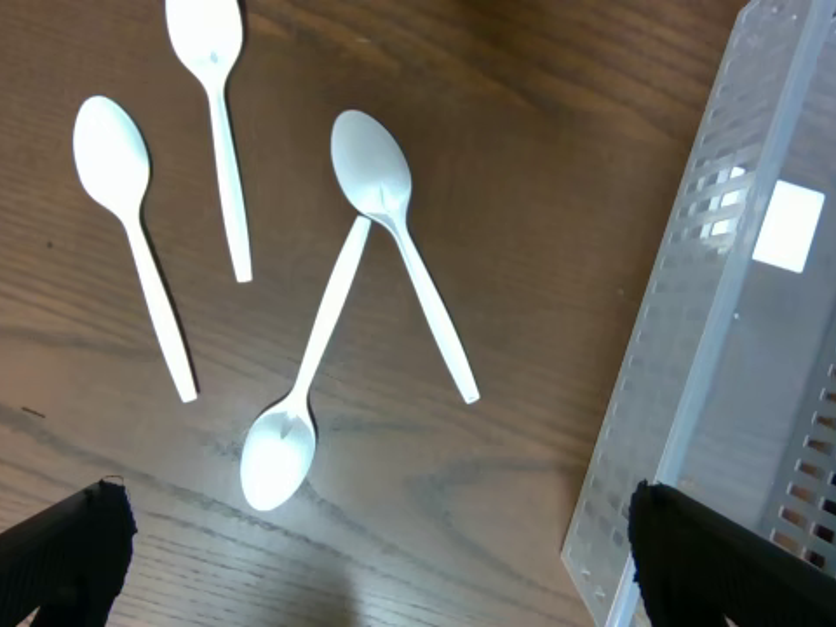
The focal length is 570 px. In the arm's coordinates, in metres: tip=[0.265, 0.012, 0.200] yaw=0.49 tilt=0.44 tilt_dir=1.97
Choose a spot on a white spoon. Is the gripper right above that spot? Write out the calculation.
White spoon: at (110, 148)
Going straight down, the gripper lands at: (357, 368)
Gap right in the picture ≈ -0.129 m
Gap up in the picture ≈ 0.115 m
Picture right, in the arm's axes = (cos(yaw), sin(yaw)) = (cos(0.49), sin(0.49)) = (0.882, 0.471)
Picture up, in the arm's axes = (-sin(yaw), cos(yaw)) = (-0.471, 0.882)
Move = gap right * picture right + gap up * picture up = -0.129 * (0.882, 0.471) + 0.115 * (-0.471, 0.882) = (-0.168, 0.041) m
Target = tip + move = (0.265, 0.012) + (-0.168, 0.041) = (0.097, 0.053) m
Distance to move = sqrt((-0.168)^2 + 0.041^2) = 0.173 m
Lined up (within 0.02 m)? 0.173 >= 0.02, so no
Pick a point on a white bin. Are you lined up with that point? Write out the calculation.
White bin: at (767, 410)
Going straight down, the gripper lands at: (357, 368)
Gap right in the picture ≈ 0.227 m
Gap up in the picture ≈ -0.023 m
Picture right, in the arm's axes = (cos(yaw), sin(yaw)) = (cos(0.49), sin(0.49)) = (0.882, 0.471)
Picture up, in the arm's axes = (-sin(yaw), cos(yaw)) = (-0.471, 0.882)
Move = gap right * picture right + gap up * picture up = 0.227 * (0.882, 0.471) + (-0.023) * (-0.471, 0.882) = (0.211, 0.087) m
Target = tip + move = (0.265, 0.012) + (0.211, 0.087) = (0.476, 0.099) m
Distance to move = sqrt(0.211^2 + 0.087^2) = 0.228 m
Lined up (within 0.02 m)? 0.228 >= 0.02, so no
